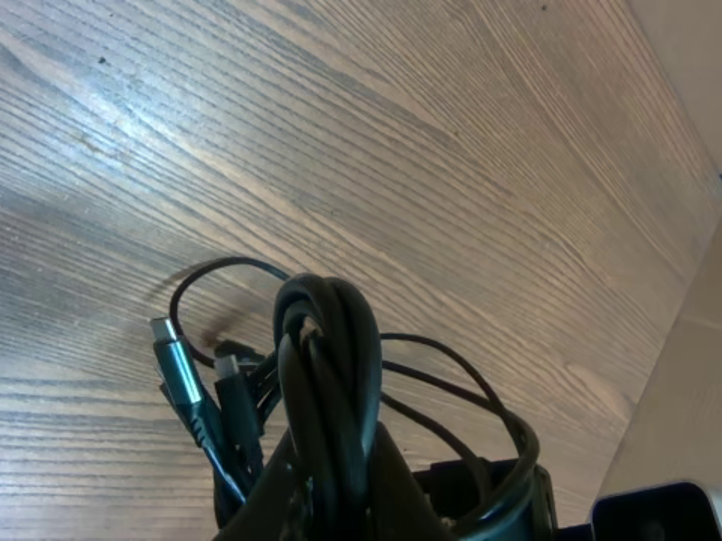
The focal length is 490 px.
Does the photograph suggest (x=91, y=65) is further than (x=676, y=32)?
No

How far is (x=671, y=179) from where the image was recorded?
2.277ft

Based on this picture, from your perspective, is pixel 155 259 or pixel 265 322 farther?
pixel 265 322

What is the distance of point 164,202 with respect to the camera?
307 mm

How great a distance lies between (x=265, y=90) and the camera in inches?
12.97

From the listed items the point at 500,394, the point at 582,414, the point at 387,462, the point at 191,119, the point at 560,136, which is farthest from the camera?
the point at 582,414

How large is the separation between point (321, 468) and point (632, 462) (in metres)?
0.868

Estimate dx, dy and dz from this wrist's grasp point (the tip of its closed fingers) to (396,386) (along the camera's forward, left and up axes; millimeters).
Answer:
(372, -37, -77)

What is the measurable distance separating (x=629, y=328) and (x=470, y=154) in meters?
0.442

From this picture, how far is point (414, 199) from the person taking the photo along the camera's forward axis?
0.427 meters

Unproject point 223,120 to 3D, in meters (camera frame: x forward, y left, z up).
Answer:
(0.318, 0.090, 0.098)

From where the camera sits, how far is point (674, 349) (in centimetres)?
79.9

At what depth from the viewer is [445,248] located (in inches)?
18.27

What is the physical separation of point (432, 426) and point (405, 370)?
8.1 centimetres

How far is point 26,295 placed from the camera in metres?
0.274

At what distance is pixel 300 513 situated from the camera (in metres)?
0.066

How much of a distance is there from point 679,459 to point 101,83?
86.8cm

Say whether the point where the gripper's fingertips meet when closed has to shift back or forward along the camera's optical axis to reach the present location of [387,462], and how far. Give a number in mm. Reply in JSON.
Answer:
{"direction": "back", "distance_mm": 21}

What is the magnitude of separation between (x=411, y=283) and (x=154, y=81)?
264 millimetres

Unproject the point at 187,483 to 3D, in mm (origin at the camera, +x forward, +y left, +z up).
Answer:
(361, 130, -160)

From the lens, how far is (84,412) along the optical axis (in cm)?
30.7

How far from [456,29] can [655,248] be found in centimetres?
48.6

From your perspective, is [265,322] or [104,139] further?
[265,322]

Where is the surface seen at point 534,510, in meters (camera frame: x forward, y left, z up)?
(0.181, -0.064, -0.089)

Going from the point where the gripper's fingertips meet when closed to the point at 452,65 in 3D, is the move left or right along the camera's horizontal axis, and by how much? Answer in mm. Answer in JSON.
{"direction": "right", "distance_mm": 81}

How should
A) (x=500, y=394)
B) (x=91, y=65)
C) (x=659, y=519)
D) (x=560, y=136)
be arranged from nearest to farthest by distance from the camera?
(x=659, y=519) → (x=91, y=65) → (x=560, y=136) → (x=500, y=394)

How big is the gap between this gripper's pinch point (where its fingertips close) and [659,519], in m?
0.115
